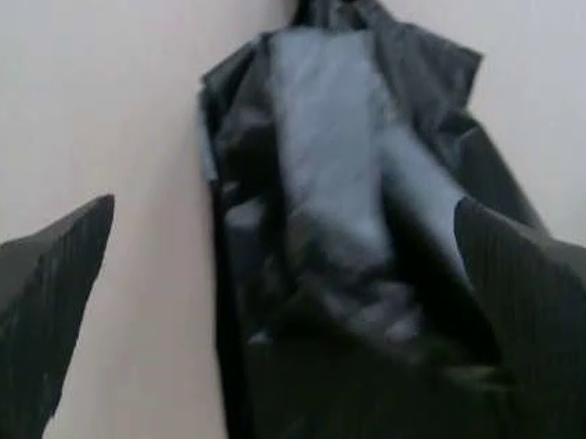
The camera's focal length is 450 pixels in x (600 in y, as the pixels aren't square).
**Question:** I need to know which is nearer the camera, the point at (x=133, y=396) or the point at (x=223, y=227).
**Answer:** point at (x=223, y=227)

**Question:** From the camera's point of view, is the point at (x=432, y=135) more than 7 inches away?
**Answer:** Yes

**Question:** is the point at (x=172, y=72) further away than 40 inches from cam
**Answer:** No

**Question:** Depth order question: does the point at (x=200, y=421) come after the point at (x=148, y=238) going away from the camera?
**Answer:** Yes

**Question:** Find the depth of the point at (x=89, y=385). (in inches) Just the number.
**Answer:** 18.3

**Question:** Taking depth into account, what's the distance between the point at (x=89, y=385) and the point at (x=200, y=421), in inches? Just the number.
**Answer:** 5.2

